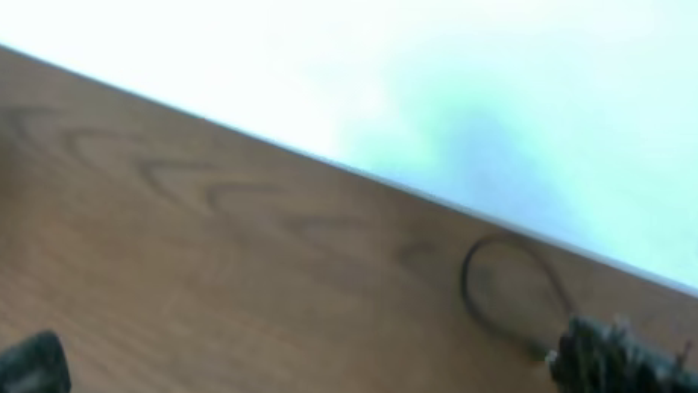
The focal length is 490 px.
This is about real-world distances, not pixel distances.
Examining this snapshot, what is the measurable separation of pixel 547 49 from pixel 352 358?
0.345 m

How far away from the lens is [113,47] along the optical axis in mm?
597

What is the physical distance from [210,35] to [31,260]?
1.037ft

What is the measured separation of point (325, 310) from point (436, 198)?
0.209 meters

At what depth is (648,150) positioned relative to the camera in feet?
1.616

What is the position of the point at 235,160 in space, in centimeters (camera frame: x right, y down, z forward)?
(-14.6, -4.7, 62.1)

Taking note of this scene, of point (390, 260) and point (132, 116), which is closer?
point (390, 260)

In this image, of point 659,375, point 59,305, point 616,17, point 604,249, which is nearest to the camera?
point 659,375

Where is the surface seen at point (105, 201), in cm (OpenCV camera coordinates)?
(-28.9, 0.5, 55.7)

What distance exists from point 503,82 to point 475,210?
199mm

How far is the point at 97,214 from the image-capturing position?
54.5 cm

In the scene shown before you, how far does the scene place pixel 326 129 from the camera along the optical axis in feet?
1.970

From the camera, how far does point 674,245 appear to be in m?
0.580

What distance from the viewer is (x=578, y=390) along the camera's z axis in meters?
0.092

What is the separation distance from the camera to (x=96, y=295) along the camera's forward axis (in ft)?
1.625

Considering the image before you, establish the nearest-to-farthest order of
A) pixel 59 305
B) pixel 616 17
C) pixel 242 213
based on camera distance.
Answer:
pixel 616 17 < pixel 59 305 < pixel 242 213

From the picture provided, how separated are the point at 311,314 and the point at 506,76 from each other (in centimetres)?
30.7

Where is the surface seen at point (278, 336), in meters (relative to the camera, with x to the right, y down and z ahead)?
(-0.075, 0.146, 0.510)

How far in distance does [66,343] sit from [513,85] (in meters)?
0.503

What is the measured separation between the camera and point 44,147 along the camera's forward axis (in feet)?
1.902

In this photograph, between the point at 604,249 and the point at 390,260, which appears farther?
the point at 604,249

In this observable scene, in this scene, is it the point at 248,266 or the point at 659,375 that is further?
the point at 248,266

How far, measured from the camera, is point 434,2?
0.435m
